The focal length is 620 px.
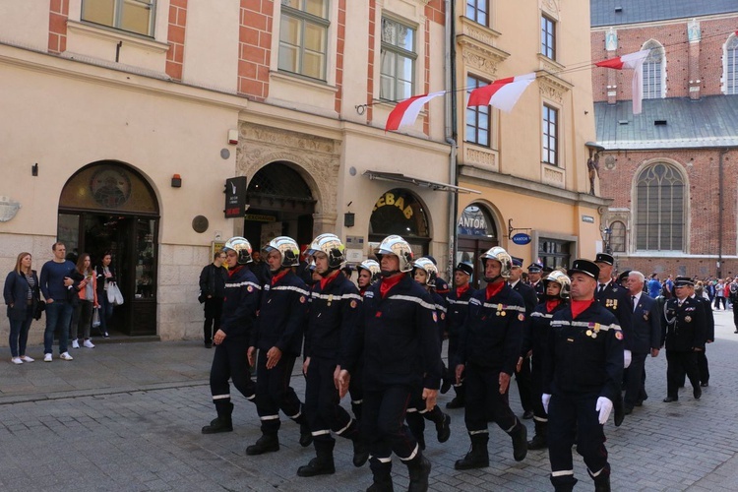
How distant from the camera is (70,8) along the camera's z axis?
10977 millimetres

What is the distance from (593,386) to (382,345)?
61.5 inches

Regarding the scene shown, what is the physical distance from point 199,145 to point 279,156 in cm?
198

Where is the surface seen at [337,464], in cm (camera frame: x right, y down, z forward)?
(-28, 192, 544)

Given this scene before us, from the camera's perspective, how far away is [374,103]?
50.8 feet

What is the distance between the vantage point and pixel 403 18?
54.3 ft

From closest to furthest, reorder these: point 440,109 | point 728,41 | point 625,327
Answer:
point 625,327 → point 440,109 → point 728,41

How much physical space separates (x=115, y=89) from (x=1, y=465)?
26.8 feet

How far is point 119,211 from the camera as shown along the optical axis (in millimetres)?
11773

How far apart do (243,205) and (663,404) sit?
807cm

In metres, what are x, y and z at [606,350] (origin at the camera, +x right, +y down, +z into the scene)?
(1.74, 0.77, 4.54)

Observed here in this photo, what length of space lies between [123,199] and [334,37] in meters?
6.33

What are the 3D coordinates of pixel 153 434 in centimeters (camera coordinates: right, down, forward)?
(-210, 183, 604)

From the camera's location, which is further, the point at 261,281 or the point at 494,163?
the point at 494,163

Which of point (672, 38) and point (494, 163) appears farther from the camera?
point (672, 38)

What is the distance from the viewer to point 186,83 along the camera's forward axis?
12273 mm

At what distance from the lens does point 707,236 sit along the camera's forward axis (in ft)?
155

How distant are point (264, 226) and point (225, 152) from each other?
3245 millimetres

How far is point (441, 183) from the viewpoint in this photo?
15938mm

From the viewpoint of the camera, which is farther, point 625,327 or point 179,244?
point 179,244

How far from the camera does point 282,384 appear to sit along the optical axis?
5.62 m

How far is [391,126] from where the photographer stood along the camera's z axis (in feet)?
46.5

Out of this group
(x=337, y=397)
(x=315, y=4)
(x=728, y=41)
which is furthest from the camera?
(x=728, y=41)
